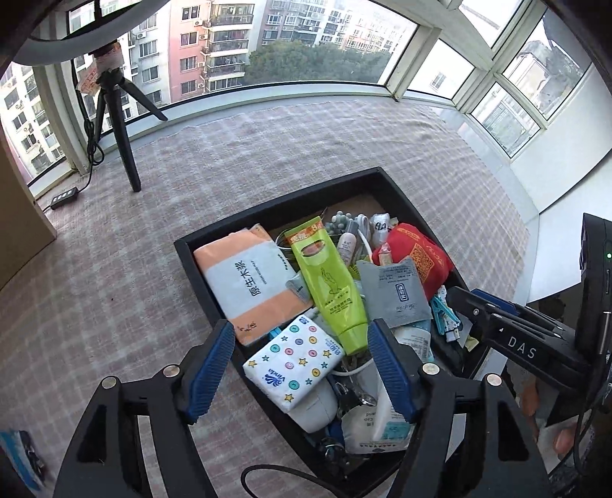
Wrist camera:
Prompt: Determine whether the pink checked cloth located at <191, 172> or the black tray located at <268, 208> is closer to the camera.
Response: It's the black tray.

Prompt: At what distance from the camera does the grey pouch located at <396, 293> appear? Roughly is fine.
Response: Maybe 217 millimeters.

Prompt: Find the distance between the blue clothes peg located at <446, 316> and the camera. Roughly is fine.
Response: Somewhere near 260 millimeters.

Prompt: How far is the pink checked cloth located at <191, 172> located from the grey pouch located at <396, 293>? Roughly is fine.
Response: Estimated: 319 millimeters.

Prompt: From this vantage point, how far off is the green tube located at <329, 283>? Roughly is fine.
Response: Approximately 227 millimeters.

